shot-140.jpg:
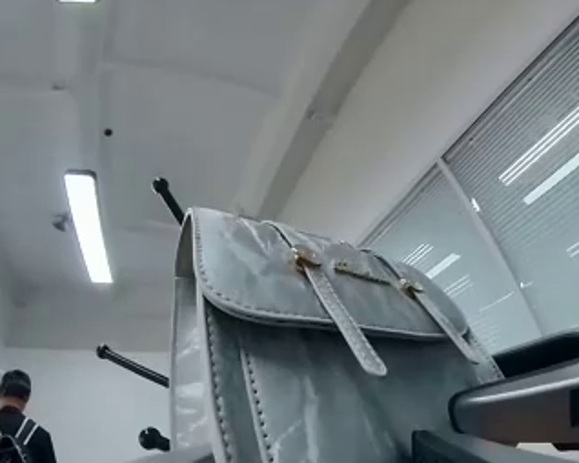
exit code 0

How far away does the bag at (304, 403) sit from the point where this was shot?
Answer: 0.07 m
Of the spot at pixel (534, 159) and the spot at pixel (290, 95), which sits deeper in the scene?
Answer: The spot at pixel (290, 95)
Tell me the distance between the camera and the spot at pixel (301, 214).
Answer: 2.58 m
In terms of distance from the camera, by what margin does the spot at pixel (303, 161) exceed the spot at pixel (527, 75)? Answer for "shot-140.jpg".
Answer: 1.67 m
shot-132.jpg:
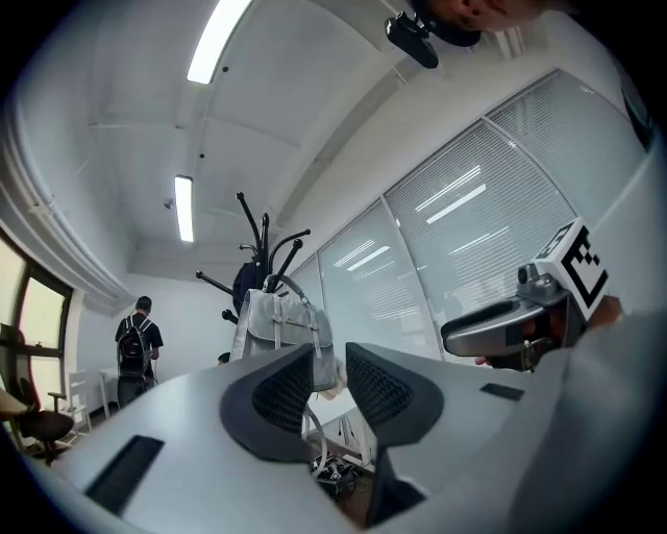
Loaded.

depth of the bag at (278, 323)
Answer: 0.26 m
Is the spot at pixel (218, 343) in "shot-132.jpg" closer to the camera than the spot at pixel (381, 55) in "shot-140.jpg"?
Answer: No
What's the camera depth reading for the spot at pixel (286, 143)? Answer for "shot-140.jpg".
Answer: 2.26 m
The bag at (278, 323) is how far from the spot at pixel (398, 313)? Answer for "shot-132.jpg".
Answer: 1.12 m
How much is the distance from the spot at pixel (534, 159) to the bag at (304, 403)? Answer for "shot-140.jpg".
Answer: 1.24 m
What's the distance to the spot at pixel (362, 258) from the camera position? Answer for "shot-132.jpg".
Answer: 1.50 m
